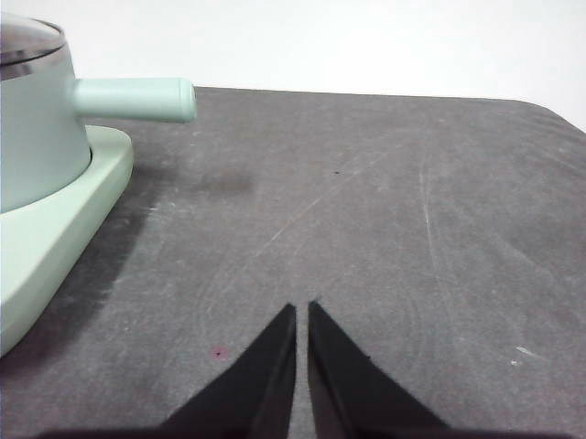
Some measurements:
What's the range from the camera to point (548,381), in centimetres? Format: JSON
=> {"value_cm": 25}
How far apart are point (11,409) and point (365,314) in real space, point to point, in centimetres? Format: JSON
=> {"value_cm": 21}
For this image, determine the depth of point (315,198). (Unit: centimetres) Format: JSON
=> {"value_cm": 41}
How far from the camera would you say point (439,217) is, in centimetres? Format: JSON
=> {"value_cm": 39}
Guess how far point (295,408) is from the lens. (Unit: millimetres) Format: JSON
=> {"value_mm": 225}
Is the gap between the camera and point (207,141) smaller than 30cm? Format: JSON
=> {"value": false}
